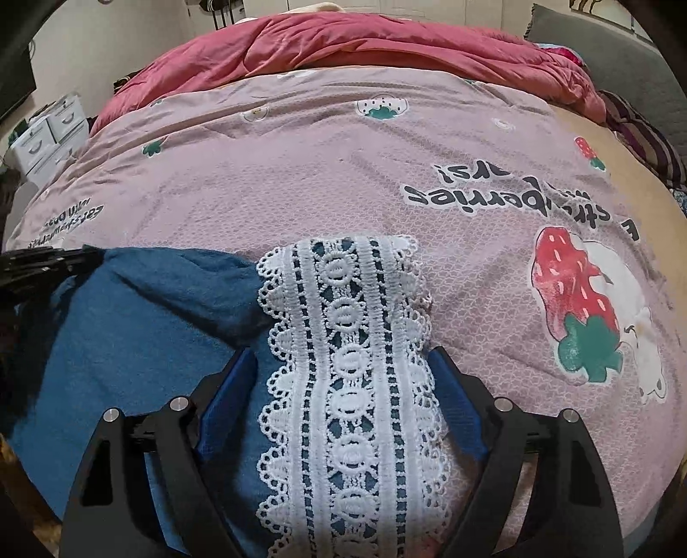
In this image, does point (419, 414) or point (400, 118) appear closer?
point (419, 414)

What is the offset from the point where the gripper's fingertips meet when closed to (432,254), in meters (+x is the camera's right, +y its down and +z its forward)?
(0.046, -0.051, 0.002)

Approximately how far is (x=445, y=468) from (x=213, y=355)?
0.346 feet

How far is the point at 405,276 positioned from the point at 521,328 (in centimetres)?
6.3

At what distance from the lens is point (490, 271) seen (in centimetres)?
12.0

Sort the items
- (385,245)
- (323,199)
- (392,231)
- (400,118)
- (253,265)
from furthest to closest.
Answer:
(400,118), (323,199), (392,231), (253,265), (385,245)

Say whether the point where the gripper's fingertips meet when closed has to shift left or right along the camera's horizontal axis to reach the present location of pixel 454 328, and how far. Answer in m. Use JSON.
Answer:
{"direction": "right", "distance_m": 0.048}

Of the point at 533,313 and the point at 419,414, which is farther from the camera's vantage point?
the point at 533,313

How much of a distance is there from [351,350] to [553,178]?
23.5cm

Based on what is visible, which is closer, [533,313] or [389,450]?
[389,450]

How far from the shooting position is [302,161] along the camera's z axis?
199 mm

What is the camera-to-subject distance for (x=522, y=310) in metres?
0.10

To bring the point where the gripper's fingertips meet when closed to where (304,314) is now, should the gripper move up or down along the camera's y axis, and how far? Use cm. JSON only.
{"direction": "up", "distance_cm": 2.4}

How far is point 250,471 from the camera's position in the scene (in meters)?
0.07

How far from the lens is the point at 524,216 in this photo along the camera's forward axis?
143mm

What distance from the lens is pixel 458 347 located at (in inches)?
3.93

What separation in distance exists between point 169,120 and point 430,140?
41.6cm

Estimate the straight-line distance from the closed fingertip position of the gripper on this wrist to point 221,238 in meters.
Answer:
0.11

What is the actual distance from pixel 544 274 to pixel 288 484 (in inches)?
6.16

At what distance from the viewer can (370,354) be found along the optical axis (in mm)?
92

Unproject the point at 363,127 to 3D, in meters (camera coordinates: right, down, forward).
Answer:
(0.022, -0.150, 0.223)

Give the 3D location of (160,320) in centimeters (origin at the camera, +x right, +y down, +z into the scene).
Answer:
(-9.6, 2.1, 11.5)

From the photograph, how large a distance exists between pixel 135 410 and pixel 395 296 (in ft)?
0.43

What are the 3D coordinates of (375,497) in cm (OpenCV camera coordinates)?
(1.1, 6.9, 6.3)

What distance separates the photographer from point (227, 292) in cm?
11.2

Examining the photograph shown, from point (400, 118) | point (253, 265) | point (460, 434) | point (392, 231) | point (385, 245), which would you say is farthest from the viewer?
point (400, 118)

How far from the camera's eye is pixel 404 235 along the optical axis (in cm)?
14.1
